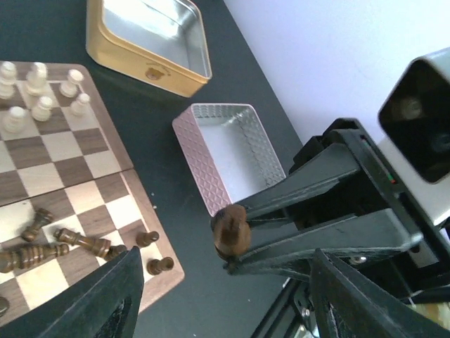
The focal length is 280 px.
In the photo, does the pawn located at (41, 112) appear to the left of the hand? Yes
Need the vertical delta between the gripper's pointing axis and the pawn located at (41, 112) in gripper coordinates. 0.7 centimeters up
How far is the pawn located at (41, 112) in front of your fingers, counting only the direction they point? 19.2 centimeters
